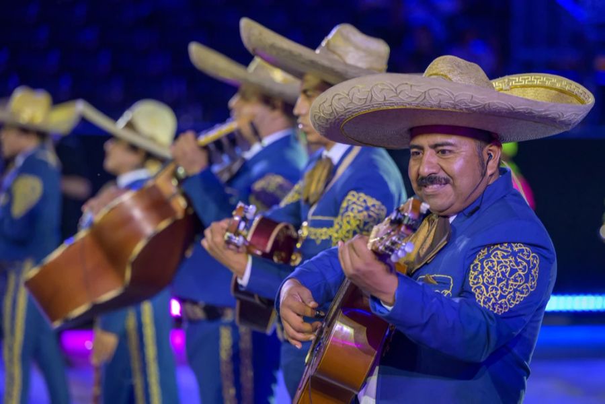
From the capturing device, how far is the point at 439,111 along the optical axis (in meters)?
3.55

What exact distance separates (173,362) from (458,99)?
17.1 ft

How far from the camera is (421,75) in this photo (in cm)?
363

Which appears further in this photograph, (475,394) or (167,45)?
(167,45)

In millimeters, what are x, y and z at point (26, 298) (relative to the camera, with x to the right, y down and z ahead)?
(-1514, 529, 9453)

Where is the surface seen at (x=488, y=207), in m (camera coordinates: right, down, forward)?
(0.39, 0.01, 3.66)

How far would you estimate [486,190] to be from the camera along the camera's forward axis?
3.72 meters

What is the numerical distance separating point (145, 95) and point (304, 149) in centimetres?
946

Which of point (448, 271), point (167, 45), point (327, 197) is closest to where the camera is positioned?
point (448, 271)

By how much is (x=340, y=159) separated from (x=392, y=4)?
11.7 meters

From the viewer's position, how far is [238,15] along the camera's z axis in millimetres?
17922

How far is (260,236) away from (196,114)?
437 inches

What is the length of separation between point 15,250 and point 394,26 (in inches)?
310

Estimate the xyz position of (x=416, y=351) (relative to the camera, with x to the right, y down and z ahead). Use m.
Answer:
(0.24, 0.32, 3.69)

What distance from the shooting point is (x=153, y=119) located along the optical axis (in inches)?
376

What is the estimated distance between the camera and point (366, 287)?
10.1 ft

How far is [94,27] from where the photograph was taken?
17.9m

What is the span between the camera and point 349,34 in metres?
5.81

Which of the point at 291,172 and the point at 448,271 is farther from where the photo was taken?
the point at 291,172

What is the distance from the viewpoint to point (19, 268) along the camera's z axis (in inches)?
378

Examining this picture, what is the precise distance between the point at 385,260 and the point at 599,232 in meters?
11.6

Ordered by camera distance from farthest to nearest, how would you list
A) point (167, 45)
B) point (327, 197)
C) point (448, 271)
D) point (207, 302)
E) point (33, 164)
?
point (167, 45) > point (33, 164) > point (207, 302) > point (327, 197) > point (448, 271)
